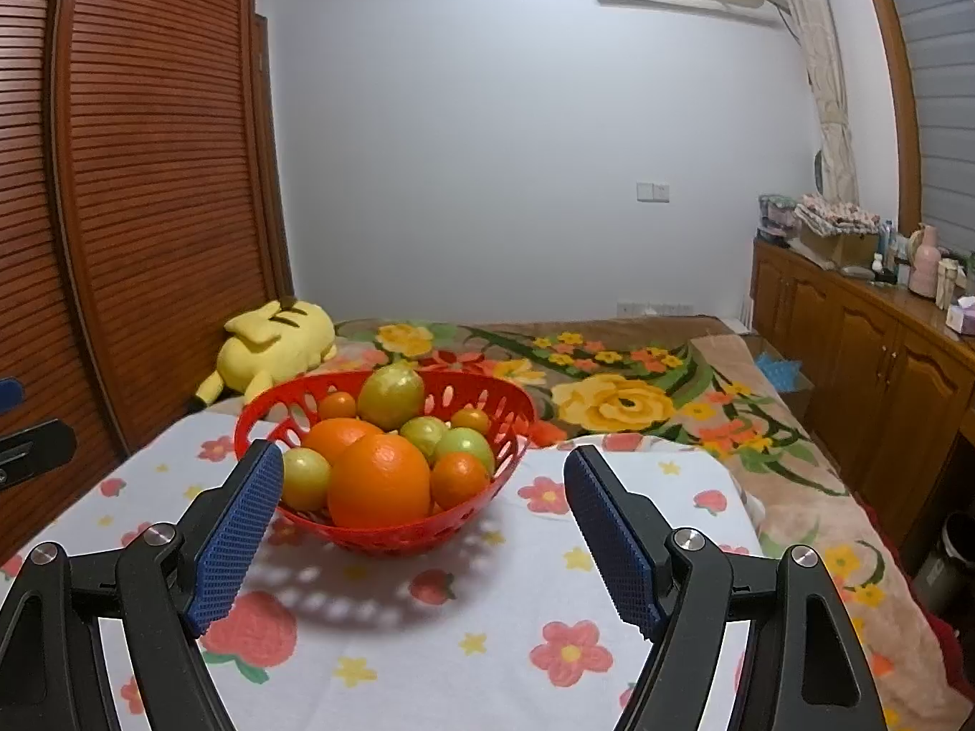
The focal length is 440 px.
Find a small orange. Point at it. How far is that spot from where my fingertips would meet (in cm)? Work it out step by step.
Where the fingertips would meet: pixel (427, 449), depth ≈ 12.9 cm
Small orange: pixel (457, 475), depth ≈ 29.1 cm
Forward = object depth - fingertip depth = 29.1 - 12.9 = 16.2 cm
Right of the fingertips ≈ 2.2 cm
Down from the fingertips ≈ 6.5 cm
Straight-line distance = √(forward² + right² + down²) = √(16.2² + 2.2² + 6.5²) = 17.6 cm
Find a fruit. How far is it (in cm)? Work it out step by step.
Position in the image: (381, 481)
Edges: (330, 480), (429, 480)
Apparent size = 429 - 330 = 99 px
True size ≈ 7.0 cm
Depth = focal length · true size / apparent size = 440 · 7.0 / 99 = 31.1 cm
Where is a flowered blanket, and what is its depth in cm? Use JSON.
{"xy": [684, 382], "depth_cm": 104.6}
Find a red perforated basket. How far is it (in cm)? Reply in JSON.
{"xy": [505, 401], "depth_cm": 39.0}
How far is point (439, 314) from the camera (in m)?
2.381
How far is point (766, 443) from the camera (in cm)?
73.2
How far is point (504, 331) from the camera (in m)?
1.493
